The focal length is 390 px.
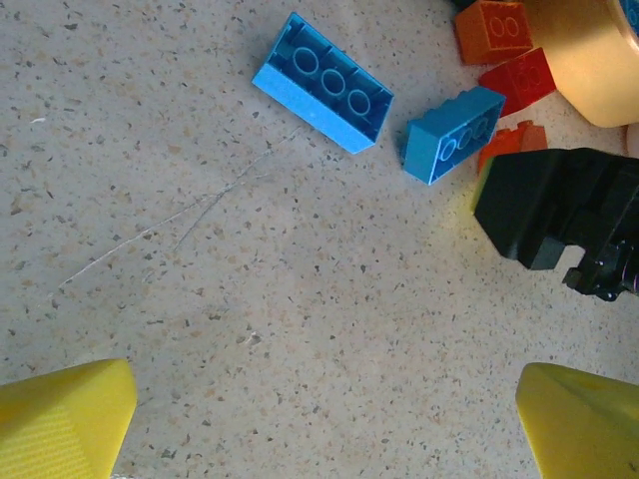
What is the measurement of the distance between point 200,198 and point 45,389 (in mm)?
107

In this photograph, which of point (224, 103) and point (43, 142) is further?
point (224, 103)

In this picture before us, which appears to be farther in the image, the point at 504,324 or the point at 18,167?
the point at 504,324

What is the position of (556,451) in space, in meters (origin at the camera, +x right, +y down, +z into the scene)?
(0.049, 0.043, 0.079)

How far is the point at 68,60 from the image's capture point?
15.0 cm

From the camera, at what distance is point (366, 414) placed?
20.2 centimetres

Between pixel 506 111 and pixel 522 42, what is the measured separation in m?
0.05

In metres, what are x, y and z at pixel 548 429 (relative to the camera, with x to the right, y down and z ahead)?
(0.048, 0.040, 0.081)

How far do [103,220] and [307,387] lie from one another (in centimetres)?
11.7

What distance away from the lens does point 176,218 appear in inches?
6.49

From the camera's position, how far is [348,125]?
0.18 meters

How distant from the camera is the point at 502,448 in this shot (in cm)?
24.8

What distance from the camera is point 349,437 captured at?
0.20m

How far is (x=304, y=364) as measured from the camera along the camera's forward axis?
0.19 m

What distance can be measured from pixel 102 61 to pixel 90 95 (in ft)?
0.05

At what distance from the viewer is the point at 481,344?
24.7 centimetres
